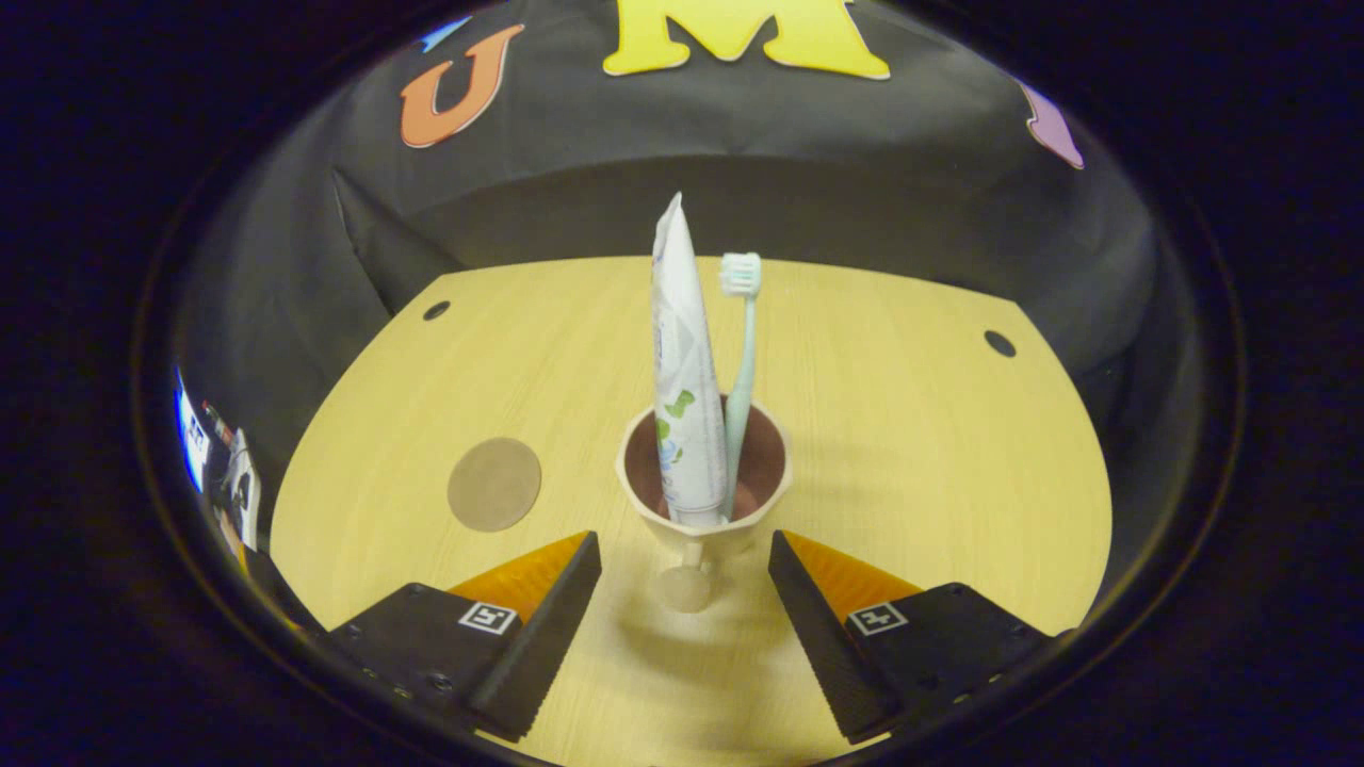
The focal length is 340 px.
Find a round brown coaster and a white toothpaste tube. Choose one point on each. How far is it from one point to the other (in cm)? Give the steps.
Round brown coaster: pixel (492, 485), depth ~ 22.9 cm
White toothpaste tube: pixel (683, 361), depth ~ 12.4 cm
Offset across the image ~ 17.9 cm
Depth offset = 22.9 - 12.4 = 10.5 cm
Distance = sqrt(offset across the image**2 + depth offset**2) = sqrt(17.9**2 + 10.5**2) = 20.8 cm
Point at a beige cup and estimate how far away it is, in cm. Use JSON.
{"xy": [694, 537], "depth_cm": 12.3}
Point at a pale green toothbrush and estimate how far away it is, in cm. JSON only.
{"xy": [742, 391], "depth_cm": 15.2}
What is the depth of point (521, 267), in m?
0.483
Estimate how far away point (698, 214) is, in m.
0.378
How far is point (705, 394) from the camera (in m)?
0.128
